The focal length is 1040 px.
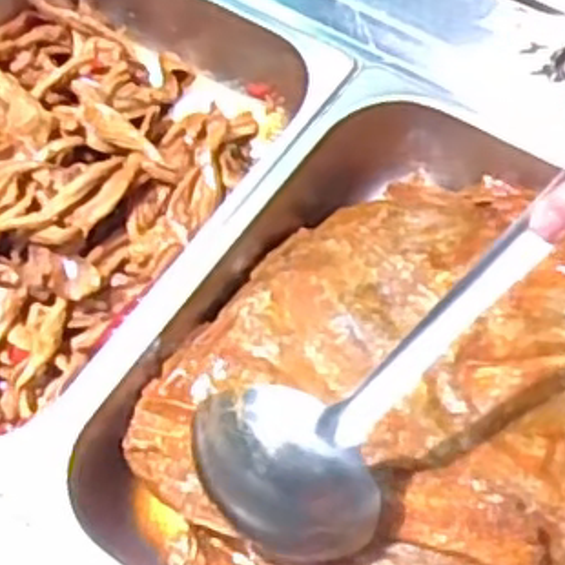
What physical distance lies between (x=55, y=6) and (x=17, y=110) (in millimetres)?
98

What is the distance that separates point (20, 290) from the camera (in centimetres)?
62.1

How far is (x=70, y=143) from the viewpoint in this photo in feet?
2.10

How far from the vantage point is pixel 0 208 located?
0.62 metres

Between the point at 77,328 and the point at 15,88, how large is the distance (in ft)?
0.53

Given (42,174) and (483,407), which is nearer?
(483,407)

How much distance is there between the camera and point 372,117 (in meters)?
0.61

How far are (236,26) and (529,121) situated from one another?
0.672ft

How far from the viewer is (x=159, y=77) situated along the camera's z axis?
708mm

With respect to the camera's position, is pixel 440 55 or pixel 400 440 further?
pixel 440 55

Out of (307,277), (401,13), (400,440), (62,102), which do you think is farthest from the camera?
(62,102)

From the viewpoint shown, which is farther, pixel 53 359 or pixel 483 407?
pixel 53 359

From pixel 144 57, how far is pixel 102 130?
0.292ft

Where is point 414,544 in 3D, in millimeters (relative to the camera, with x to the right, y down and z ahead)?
(60, 119, 472)

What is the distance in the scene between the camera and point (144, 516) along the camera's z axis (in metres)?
0.56

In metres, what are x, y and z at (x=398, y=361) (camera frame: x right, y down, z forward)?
(0.049, 0.034, 0.441)

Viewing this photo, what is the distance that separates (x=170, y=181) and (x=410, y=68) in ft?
0.53

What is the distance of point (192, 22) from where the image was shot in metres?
0.70

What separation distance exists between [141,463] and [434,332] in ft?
0.59

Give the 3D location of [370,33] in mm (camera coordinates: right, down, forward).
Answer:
(53, -150, 627)

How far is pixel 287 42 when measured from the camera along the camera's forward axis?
64.5cm

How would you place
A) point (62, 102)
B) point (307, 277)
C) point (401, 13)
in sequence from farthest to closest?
point (62, 102) → point (401, 13) → point (307, 277)

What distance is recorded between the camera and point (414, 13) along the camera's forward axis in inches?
24.54
